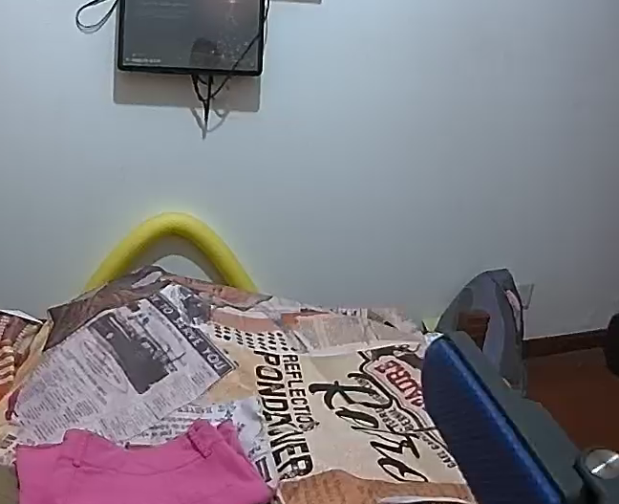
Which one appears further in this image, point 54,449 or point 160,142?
point 160,142

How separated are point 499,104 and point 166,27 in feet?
3.64

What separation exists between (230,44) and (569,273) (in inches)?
60.86

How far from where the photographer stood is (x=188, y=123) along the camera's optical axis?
1.63 m

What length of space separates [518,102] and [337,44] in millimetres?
681

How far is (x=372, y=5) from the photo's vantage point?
1.66 m

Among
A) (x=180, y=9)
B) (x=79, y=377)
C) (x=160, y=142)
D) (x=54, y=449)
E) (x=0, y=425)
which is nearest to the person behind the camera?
(x=54, y=449)

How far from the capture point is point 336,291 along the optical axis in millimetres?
1900

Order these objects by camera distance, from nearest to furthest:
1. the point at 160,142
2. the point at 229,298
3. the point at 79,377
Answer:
1. the point at 79,377
2. the point at 229,298
3. the point at 160,142

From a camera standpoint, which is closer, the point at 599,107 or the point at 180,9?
the point at 180,9

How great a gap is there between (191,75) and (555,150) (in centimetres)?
130.3

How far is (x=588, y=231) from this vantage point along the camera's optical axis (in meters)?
2.12

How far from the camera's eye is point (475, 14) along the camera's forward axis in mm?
1753

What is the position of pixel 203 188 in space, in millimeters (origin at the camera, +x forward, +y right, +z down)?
(1696, -309, -185)

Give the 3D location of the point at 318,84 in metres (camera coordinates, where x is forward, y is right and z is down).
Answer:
(1.689, 0.035, -0.490)

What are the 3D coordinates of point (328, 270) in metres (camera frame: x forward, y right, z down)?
(1.870, 0.060, 0.058)

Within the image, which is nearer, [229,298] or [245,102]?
[229,298]

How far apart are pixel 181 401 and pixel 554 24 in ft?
5.84

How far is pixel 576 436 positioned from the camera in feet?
5.54

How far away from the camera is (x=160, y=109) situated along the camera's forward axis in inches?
62.89

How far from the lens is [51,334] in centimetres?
92.1

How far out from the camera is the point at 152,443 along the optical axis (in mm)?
729

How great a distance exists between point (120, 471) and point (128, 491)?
0.04 meters
